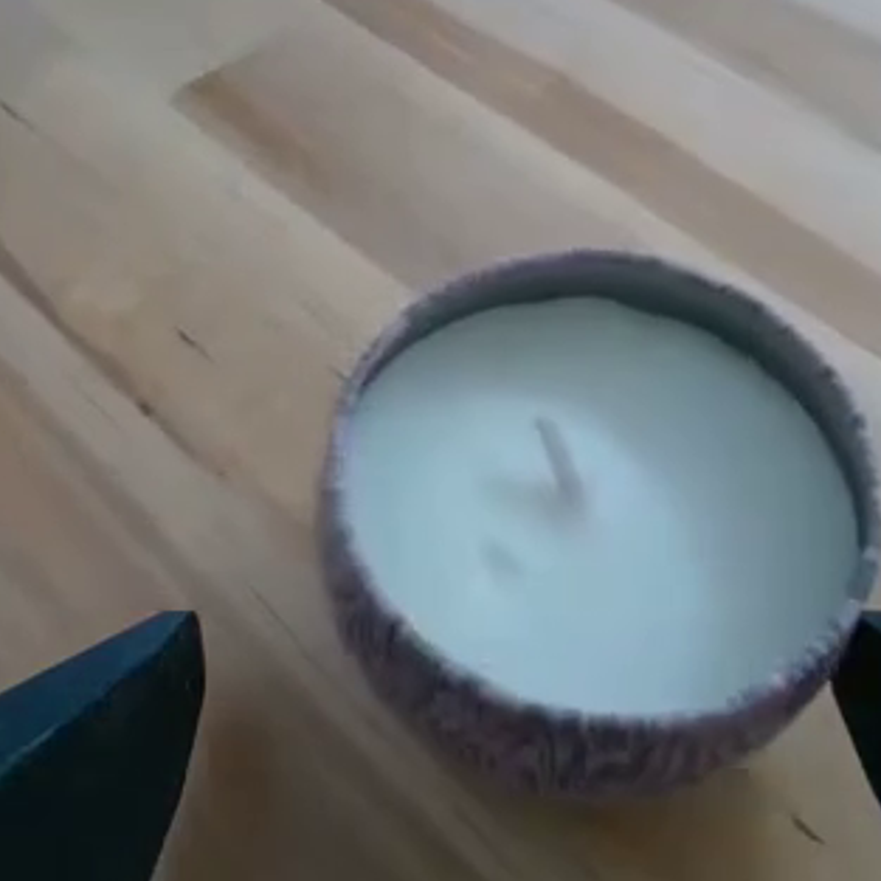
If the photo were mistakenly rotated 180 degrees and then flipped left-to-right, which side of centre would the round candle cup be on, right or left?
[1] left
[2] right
2

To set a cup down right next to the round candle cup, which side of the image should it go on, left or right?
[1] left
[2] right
2

